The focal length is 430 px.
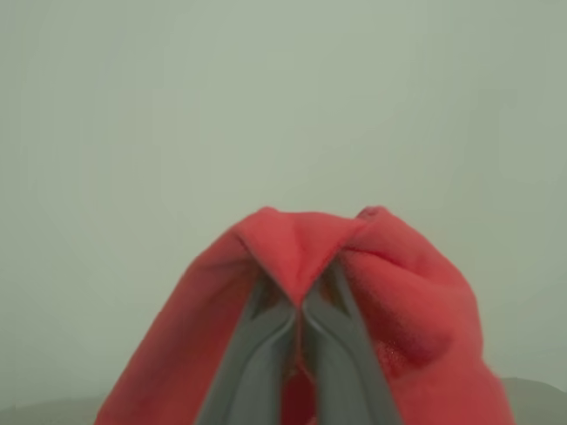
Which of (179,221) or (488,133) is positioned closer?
(179,221)

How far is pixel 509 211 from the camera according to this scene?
67.7cm

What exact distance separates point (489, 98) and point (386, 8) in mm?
202

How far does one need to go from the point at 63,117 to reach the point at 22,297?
201 millimetres

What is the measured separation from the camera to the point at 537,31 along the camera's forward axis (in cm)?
56.8

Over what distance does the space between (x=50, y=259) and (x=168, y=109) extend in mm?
205

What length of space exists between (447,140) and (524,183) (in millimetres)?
184

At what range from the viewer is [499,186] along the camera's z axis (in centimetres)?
64.7

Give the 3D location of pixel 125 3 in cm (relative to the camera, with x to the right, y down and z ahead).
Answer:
(-15.2, -20.1, 41.3)

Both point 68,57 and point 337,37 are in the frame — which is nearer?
point 68,57

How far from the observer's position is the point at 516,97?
595mm

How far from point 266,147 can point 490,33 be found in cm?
33.0

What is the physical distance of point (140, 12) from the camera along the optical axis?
41.9 centimetres

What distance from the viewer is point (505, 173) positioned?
0.642 meters

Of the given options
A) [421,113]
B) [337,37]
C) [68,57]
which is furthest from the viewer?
[421,113]

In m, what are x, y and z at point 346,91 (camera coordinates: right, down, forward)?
(0.074, -0.144, 0.510)

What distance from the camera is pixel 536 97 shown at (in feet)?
1.997

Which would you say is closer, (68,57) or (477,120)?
(68,57)

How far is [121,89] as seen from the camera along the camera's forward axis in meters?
0.434

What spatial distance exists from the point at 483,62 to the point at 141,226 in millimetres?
479

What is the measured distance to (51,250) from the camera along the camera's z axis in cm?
46.0

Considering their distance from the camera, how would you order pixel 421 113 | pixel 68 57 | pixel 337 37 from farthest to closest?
pixel 421 113
pixel 337 37
pixel 68 57

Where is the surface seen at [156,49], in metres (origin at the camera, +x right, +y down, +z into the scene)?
(-0.128, -0.164, 0.433)
